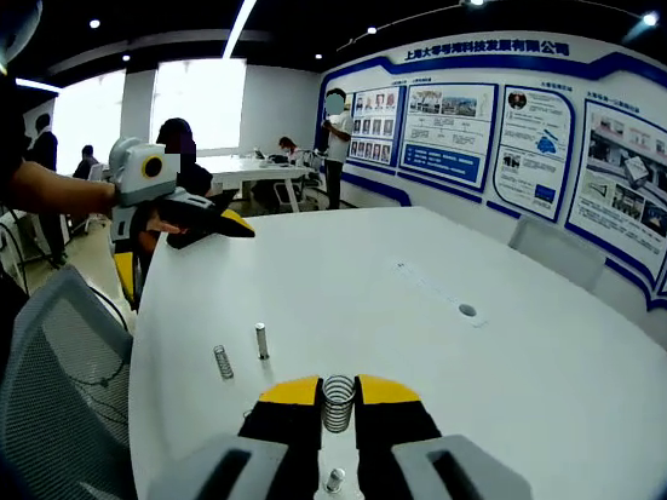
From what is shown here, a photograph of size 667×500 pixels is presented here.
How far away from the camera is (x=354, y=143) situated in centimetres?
372.6

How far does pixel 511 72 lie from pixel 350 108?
2685mm

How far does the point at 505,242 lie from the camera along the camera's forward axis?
6.136 ft

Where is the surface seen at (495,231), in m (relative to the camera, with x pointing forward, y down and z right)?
(1.952, -0.172, 1.445)

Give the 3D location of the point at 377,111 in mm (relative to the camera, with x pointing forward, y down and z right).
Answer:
(3114, -1901, 584)

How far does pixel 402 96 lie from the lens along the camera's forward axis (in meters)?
2.641

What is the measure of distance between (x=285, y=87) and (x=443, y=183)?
3.633m

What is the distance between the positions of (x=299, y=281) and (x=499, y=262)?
2.095 ft

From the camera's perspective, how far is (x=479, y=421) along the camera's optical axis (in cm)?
22.9

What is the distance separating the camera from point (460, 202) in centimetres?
225.0

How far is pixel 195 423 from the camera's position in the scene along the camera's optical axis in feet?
0.684

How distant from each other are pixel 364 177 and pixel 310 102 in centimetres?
225.6

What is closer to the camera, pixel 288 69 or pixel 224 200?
pixel 224 200

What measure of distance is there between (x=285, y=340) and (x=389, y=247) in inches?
17.80

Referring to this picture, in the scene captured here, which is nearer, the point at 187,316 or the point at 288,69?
the point at 187,316

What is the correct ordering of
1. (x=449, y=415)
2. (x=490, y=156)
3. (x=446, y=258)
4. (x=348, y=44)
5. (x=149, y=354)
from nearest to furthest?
1. (x=449, y=415)
2. (x=149, y=354)
3. (x=446, y=258)
4. (x=490, y=156)
5. (x=348, y=44)

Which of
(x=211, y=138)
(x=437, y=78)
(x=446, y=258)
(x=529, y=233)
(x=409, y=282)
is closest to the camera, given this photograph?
(x=409, y=282)

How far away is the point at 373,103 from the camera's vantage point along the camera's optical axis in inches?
123.65

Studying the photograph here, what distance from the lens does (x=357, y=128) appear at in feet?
11.737

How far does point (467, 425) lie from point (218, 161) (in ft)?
11.242

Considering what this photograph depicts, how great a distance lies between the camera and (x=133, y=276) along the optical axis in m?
0.165

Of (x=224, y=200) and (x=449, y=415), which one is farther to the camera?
(x=224, y=200)

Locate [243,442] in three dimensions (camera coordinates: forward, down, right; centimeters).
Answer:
(5.0, 5.0, -2.4)
